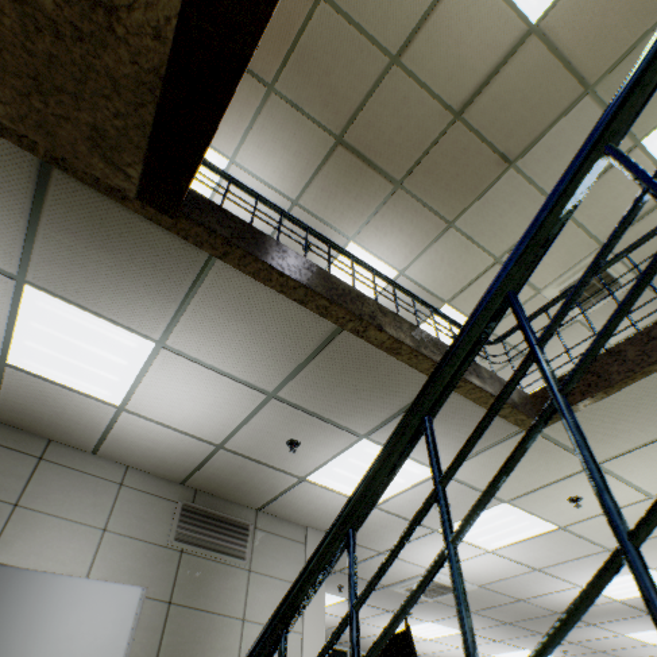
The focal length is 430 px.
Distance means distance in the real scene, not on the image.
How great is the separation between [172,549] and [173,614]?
0.59 meters

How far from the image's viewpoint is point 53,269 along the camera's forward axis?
2.74 m

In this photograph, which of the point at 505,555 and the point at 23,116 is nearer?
the point at 23,116

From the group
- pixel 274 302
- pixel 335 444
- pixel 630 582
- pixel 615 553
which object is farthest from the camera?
pixel 630 582

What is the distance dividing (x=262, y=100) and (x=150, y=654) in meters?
5.98

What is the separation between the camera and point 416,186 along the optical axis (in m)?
6.12

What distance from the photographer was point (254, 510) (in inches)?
198

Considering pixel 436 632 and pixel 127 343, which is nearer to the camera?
pixel 127 343

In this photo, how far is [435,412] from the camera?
1.03 meters

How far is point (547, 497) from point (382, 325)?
3.14m

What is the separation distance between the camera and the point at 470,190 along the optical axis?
6.17 meters

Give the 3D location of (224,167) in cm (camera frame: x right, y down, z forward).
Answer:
(-142, -211, 588)

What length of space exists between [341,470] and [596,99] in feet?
16.8

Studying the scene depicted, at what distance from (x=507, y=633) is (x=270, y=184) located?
9450 mm

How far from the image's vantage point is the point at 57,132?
202cm

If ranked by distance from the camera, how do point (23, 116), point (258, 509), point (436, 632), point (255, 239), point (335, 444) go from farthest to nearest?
point (436, 632) → point (258, 509) → point (335, 444) → point (255, 239) → point (23, 116)

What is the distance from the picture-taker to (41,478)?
381 centimetres

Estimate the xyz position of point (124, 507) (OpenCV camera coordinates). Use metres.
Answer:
(-2.10, 1.85, 4.11)

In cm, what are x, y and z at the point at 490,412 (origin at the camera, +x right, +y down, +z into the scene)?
(32, 17, 88)

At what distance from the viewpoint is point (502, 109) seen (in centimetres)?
554

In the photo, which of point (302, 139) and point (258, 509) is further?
point (302, 139)

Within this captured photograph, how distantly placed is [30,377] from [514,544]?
5.83 metres

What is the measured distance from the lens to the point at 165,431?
12.9ft
